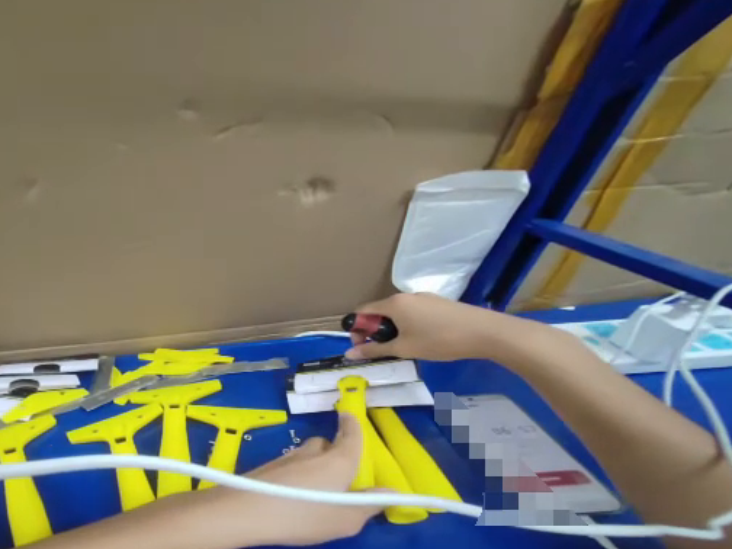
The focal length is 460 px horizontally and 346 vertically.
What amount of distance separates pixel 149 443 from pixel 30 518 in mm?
131

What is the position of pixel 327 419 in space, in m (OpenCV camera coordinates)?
(-0.027, 0.185, 0.455)

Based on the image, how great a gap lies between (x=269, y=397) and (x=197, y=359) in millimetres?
115

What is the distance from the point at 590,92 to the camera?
548mm

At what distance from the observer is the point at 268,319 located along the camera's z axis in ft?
1.932

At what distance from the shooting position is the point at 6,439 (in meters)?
0.314

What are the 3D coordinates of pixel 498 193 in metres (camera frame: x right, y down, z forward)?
(0.112, -0.095, 0.574)

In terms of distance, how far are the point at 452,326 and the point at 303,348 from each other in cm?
21.0

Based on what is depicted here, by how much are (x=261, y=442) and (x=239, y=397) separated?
72 mm

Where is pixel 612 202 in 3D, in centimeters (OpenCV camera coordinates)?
(24.0, -8.8, 68.7)

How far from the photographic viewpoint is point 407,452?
40.9 centimetres

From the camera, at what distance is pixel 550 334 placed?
0.415m

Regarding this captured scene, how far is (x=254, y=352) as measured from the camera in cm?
54.5

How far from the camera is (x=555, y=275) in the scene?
747 millimetres

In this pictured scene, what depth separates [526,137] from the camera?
567mm

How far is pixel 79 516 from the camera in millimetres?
262
